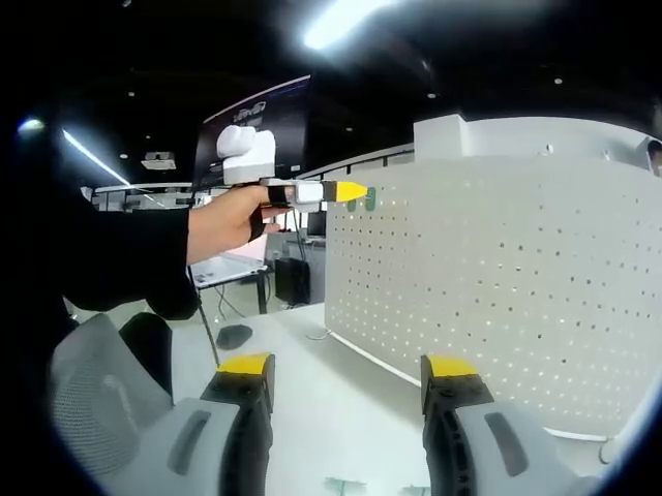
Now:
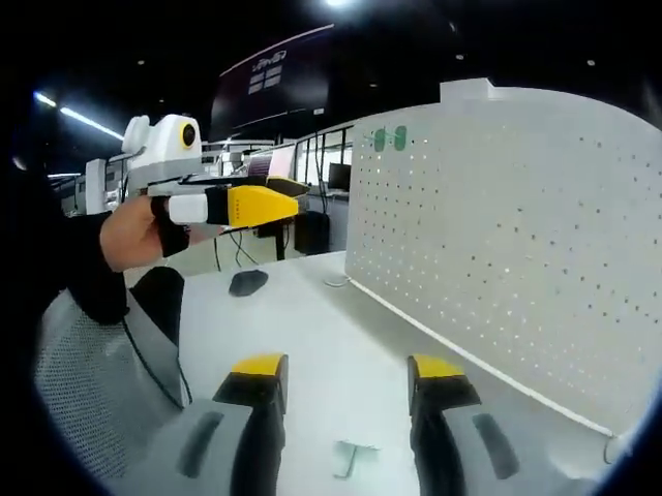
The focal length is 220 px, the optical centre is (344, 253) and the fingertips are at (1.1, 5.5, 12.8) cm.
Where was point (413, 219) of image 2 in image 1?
[390, 263]
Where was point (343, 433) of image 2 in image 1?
[332, 471]
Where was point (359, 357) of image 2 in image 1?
[343, 405]
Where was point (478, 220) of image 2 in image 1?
[455, 258]
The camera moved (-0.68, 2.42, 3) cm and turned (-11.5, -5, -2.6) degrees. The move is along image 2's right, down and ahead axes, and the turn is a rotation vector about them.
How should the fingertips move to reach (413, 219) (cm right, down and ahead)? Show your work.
Match in image 1: (390, 263)
Lens distortion: too large to triangulate
Depth ≈ 33.7 cm
Right of the camera ≈ 11.0 cm
Down from the camera ≈ -5.5 cm
From the fingertips = (right, down, depth) - fingertips = (11.0, -5.5, 33.7) - (1.1, 5.5, 12.8) = (9.9, -11.0, 20.9) cm
Would the fingertips close on that exact spot? no
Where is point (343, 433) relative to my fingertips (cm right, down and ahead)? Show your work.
Match in image 1: (332, 471)
Lens distortion: too large to triangulate
Depth ≈ 17.0 cm
Right of the camera ≈ -0.1 cm
Down from the camera ≈ 18.6 cm
From the fingertips = (right, down, depth) - fingertips = (-0.1, 18.6, 17.0) - (1.1, 5.5, 12.8) = (-1.2, 13.1, 4.2) cm
Would the fingertips close on that exact spot? no
